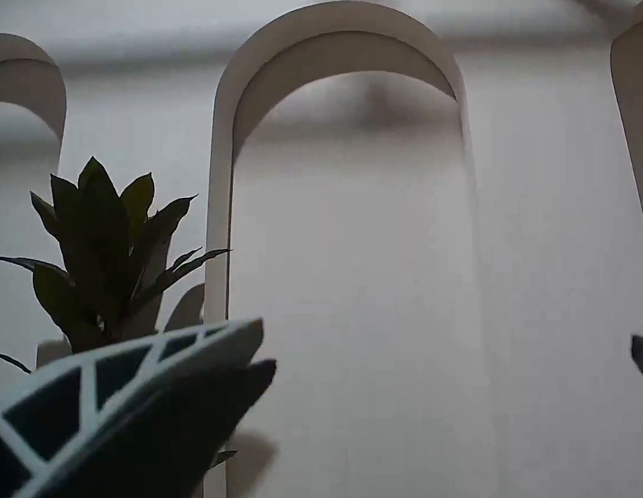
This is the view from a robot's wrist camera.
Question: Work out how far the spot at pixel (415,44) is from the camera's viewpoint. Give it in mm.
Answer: 1953mm

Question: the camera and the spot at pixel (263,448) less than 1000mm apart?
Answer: Nope

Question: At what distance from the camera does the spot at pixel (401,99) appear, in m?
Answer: 1.95m

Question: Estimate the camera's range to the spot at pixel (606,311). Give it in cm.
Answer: 149cm

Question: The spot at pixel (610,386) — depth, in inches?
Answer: 57in

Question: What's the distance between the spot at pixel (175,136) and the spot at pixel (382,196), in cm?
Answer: 67cm

